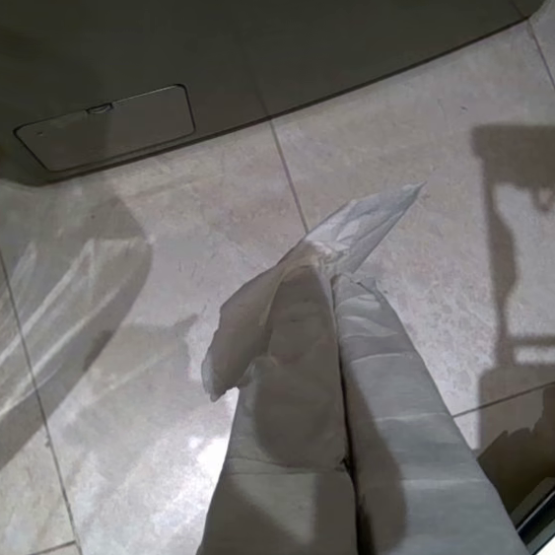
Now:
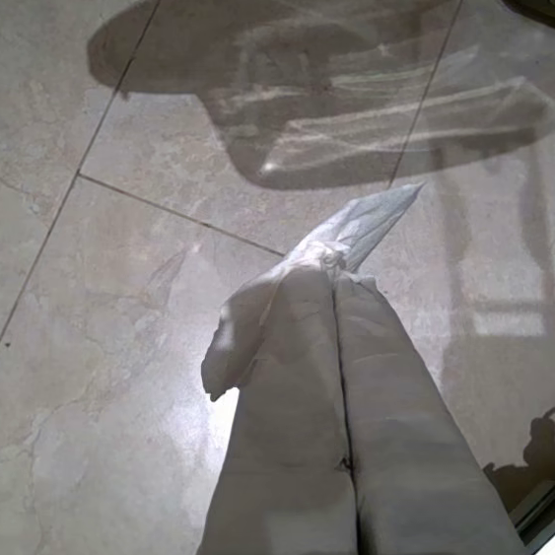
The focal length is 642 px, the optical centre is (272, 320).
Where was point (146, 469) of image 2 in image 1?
out of view
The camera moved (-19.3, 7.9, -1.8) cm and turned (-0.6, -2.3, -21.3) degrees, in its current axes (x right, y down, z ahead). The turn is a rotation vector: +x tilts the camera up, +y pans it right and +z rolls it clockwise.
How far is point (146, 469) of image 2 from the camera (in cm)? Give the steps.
In image 1: out of view, so can't triangulate
Depth by eye ≈ 64.5 cm
